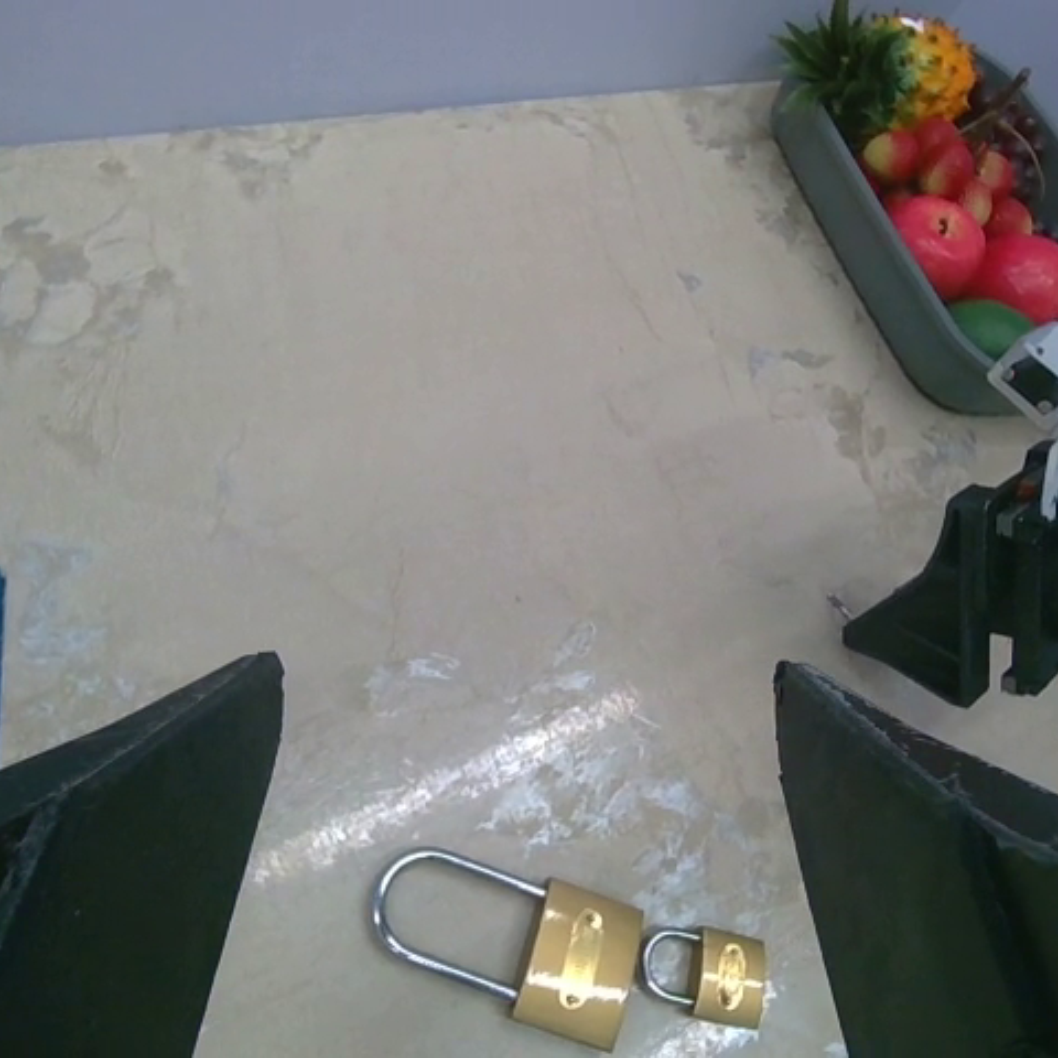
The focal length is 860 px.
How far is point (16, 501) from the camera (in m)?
0.38
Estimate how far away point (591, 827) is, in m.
0.40
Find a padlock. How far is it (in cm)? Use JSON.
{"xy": [585, 942], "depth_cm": 35.7}
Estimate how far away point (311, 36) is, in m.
0.49
